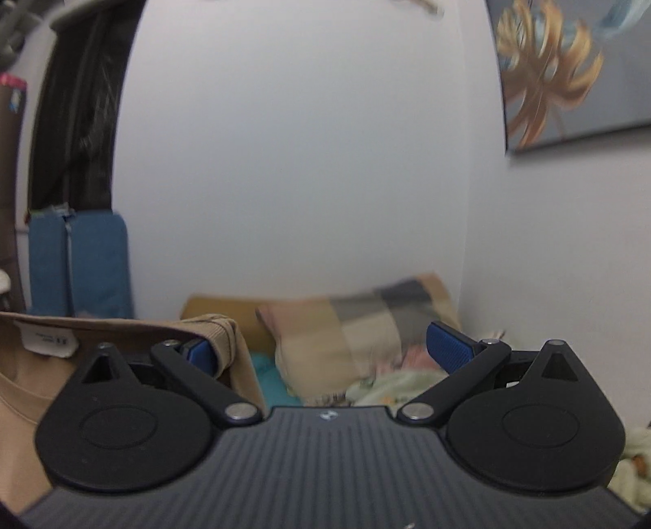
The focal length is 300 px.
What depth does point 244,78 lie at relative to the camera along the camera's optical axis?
1023mm

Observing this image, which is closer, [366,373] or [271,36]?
[366,373]

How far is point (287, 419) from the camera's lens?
0.05 meters

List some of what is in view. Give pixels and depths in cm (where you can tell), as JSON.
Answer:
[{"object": "collar", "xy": [216, 326]}, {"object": "pale green patterned quilt", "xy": [391, 385], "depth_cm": 68.3}, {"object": "patchwork pillow", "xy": [366, 322], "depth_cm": 93.2}, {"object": "white label", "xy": [49, 340]}]

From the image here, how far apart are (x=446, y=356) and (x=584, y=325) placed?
2.177 feet

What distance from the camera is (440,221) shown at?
1106 mm

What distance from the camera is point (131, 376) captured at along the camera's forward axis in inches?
2.44

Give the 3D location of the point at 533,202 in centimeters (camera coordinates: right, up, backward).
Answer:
(57.8, 14.3, -72.0)

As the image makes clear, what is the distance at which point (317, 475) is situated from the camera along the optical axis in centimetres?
4.0

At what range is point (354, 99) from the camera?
3.425ft

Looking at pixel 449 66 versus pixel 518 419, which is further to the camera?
pixel 449 66

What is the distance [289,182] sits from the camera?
42.65 inches

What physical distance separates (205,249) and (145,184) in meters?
0.40

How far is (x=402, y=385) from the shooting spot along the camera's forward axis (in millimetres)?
675

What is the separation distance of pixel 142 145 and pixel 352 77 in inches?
36.07

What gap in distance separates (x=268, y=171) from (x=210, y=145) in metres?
0.27

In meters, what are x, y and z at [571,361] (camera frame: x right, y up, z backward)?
(0.073, -0.033, -0.065)
